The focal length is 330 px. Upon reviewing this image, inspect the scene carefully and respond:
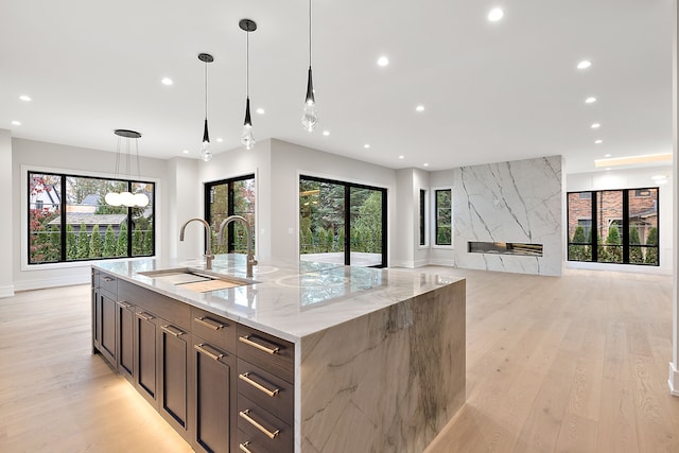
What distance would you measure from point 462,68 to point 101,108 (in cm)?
472

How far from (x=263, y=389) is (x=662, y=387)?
313cm

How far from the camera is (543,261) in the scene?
26.0 ft

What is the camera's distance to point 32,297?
5633 mm

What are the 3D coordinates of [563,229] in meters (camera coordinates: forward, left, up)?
(8.25, -5.55, -0.08)

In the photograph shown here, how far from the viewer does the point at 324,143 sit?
21.9 ft

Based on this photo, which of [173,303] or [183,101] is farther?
[183,101]

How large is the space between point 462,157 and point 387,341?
7350 millimetres

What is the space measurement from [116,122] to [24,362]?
3.69 meters

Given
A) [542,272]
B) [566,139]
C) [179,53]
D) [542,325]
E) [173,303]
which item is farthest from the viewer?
[542,272]

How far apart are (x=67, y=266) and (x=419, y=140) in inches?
296

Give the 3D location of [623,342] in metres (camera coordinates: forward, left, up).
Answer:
(3.55, -3.02, -1.23)

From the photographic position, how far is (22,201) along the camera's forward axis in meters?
6.23

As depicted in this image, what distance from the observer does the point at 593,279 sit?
750cm

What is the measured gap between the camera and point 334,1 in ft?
7.97

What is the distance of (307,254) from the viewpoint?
728 centimetres

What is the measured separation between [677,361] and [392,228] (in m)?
7.04

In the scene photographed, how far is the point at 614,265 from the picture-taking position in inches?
354

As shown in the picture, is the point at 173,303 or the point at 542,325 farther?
the point at 542,325

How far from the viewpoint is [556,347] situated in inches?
133

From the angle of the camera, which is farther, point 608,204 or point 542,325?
point 608,204

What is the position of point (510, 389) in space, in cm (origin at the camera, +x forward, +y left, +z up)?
(254, -130, -124)

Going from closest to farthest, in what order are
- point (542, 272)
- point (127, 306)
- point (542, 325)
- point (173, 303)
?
point (173, 303), point (127, 306), point (542, 325), point (542, 272)
